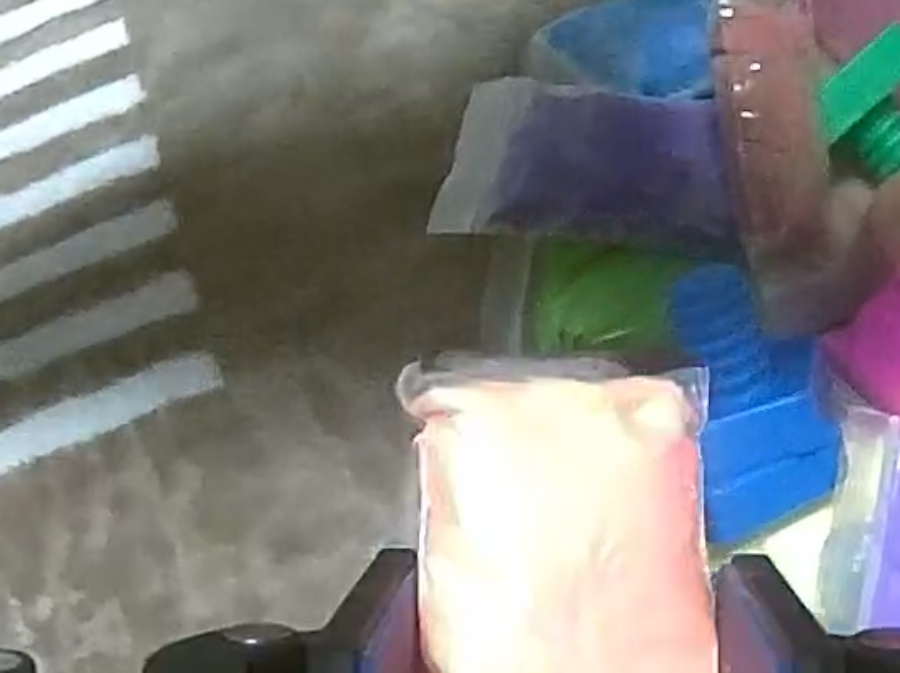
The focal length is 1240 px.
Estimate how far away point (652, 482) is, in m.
0.132
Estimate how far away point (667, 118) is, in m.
0.278
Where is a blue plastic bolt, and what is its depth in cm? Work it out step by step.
Location: (771, 444)
Opposite edges: (735, 267), (779, 521)
Size in the image = √((779 - 735)² + (521 - 267)²) = 258 px
Actual size ≈ 4.9 cm
Depth = focal length × actual size / size in the image = 1240 × 4.9 / 258 = 23.6 cm
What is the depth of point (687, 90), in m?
0.296
